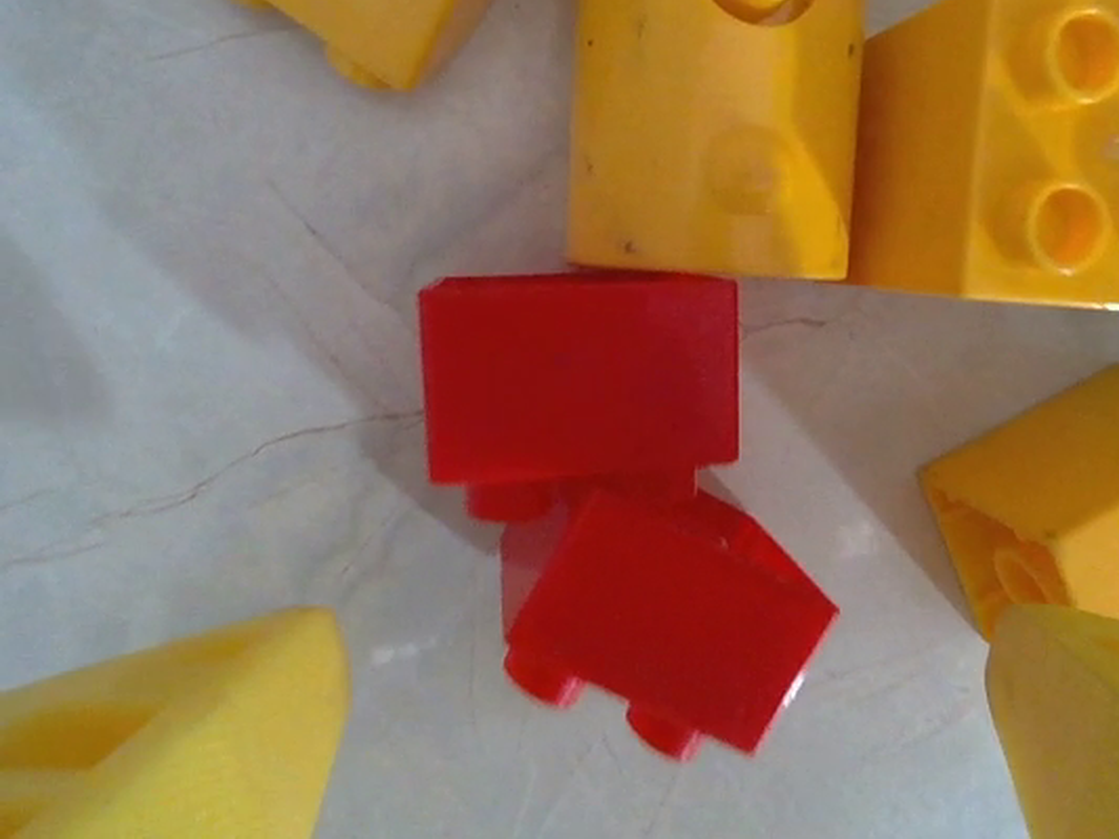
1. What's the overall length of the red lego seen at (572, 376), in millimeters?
Looks like 31 mm.
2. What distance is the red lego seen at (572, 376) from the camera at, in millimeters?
It's roughly 80 mm from the lens.
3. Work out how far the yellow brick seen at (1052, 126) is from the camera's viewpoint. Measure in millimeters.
Roughly 80 mm.
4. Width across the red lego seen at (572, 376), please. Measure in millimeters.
I'd estimate 20 mm.
